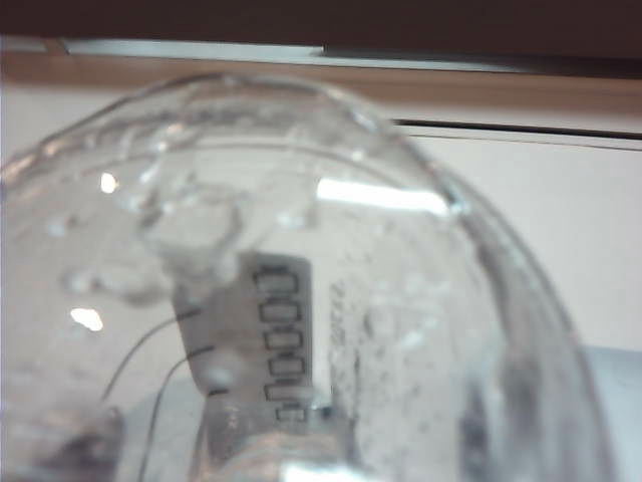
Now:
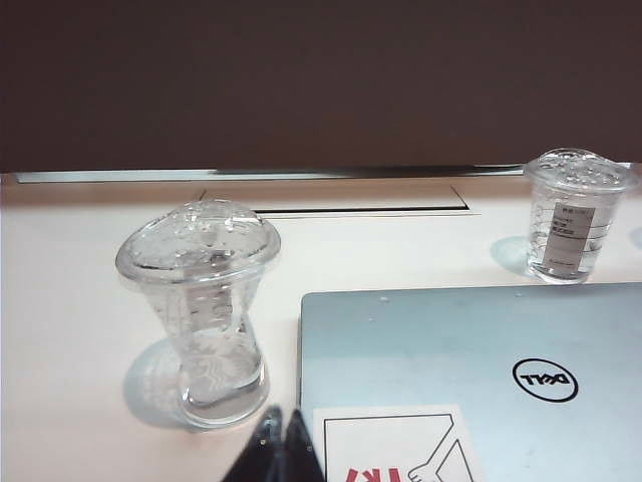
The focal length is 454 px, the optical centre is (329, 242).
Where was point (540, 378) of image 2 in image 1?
out of view
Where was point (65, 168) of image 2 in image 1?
[125, 35]
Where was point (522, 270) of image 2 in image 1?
out of view
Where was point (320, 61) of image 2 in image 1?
out of view
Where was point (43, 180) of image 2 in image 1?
[100, 51]
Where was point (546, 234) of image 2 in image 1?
out of view
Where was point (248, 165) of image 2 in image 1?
[372, 43]
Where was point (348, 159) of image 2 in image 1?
[540, 40]
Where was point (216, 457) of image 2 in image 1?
out of view
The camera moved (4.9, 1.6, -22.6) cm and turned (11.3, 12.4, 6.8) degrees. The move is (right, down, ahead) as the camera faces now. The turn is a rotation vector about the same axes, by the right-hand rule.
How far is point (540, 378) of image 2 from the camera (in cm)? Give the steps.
In image 1: out of view, so can't triangulate
Estimated depth ≈ 30.6 cm
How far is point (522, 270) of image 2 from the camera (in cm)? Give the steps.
In image 1: out of view, so can't triangulate
Estimated depth ≈ 47.2 cm
